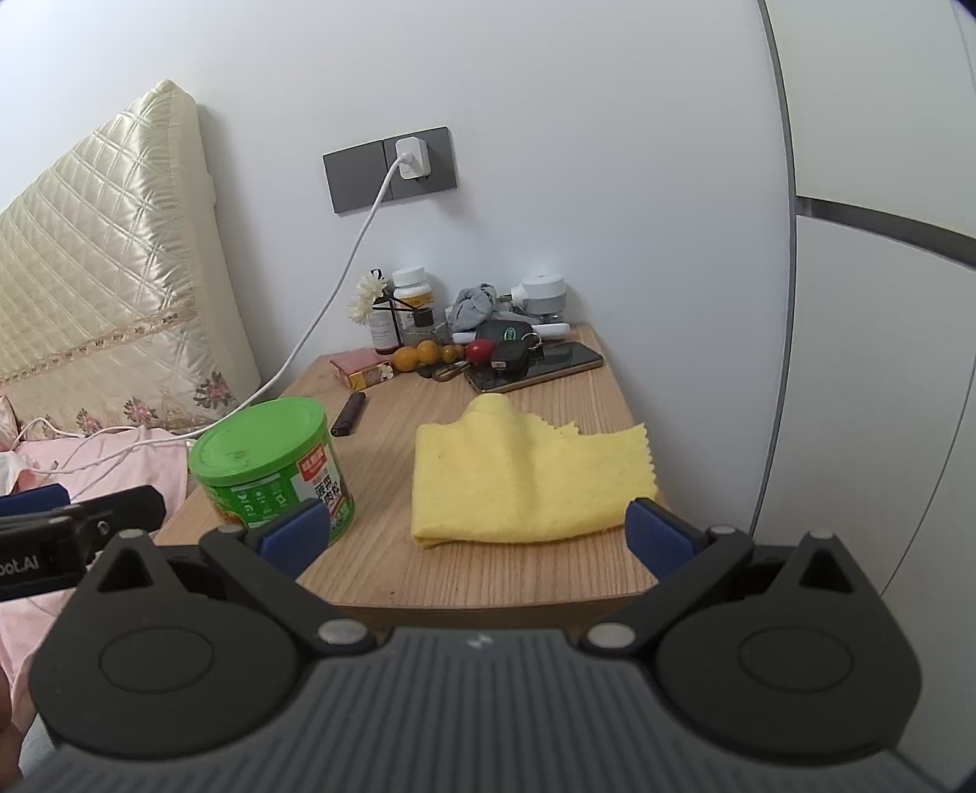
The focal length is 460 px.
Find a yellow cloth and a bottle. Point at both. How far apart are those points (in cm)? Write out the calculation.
Yellow cloth: at (499, 474), depth ≈ 28.8 cm
Bottle: at (412, 285), depth ≈ 55.8 cm
Offset across the image ≈ 21.0 cm
Depth offset = 55.8 − 28.8 = 27.0 cm
Distance = √(offset across the image² + depth offset²) = √(21.0² + 27.0²) = 34.2 cm
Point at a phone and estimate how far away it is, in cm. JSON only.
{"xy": [560, 359], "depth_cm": 48.0}
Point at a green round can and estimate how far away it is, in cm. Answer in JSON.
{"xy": [269, 458], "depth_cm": 24.4}
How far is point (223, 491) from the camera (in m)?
0.239
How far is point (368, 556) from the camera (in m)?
0.270
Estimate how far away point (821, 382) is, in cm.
48.4
